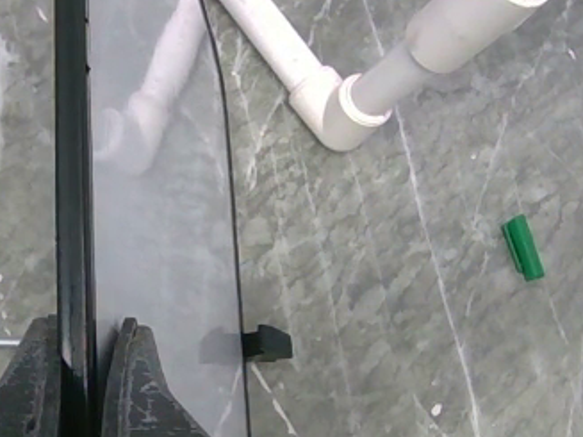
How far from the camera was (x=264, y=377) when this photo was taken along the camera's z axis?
43.5 centimetres

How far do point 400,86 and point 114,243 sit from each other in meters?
0.31

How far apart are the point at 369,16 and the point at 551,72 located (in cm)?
14.1

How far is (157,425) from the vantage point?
90mm

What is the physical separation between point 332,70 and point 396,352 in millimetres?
172

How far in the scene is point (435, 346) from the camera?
1.595ft

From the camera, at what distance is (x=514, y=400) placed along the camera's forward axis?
1.626ft

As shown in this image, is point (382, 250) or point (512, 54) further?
point (512, 54)

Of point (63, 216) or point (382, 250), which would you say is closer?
point (63, 216)

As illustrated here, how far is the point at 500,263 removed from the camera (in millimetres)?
524

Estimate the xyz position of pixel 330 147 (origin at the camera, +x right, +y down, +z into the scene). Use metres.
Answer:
(0.021, -0.043, 0.488)

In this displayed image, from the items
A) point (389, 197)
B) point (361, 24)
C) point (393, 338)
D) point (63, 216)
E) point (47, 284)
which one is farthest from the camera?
point (361, 24)

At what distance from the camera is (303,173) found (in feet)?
1.60

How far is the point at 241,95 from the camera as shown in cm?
49.0

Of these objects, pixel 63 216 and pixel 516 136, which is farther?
pixel 516 136

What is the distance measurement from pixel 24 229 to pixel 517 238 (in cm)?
31.1

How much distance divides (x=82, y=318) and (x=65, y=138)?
0.03 metres

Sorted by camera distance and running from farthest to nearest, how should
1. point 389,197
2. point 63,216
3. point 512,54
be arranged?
point 512,54, point 389,197, point 63,216

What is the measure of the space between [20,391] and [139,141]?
0.09 meters

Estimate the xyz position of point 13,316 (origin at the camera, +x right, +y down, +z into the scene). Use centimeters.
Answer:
(-14.7, 5.2, 38.9)

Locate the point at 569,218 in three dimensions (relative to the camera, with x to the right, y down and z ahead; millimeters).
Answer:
(180, 1, 559)

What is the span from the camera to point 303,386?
1.455ft

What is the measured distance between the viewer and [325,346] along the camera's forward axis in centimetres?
45.7
